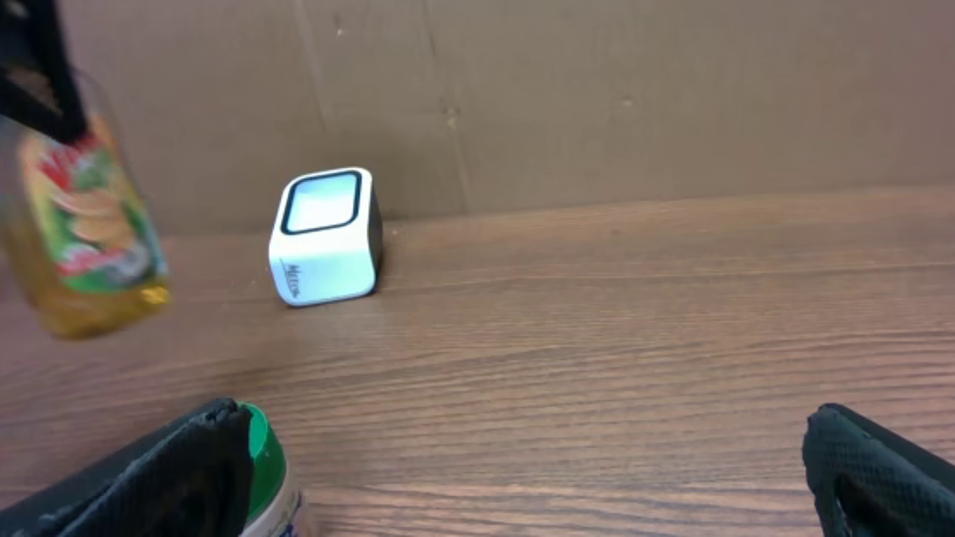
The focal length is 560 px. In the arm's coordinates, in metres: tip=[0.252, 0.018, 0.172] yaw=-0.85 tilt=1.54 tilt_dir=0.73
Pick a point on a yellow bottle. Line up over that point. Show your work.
Yellow bottle: at (74, 229)
Spot straight below the gripper: below the image
Gap right in the image ≈ -0.236 m
Gap up in the image ≈ 0.172 m
Image right, in the arm's axes = (cos(yaw), sin(yaw)) = (cos(-0.85), sin(-0.85)) = (0.660, -0.751)
Image up, in the arm's axes = (-sin(yaw), cos(yaw)) = (0.751, 0.660)
Move = gap right · image right + gap up · image up = -0.236 · (0.660, -0.751) + 0.172 · (0.751, 0.660) = (-0.027, 0.291) m
New position = tip + move = (0.252, 0.018) + (-0.027, 0.291) = (0.225, 0.309) m
Length of the move = √((-0.027)² + 0.291²) = 0.292 m
Lined up before moving (within 0.02 m)? 0.292 ≥ 0.02, so no
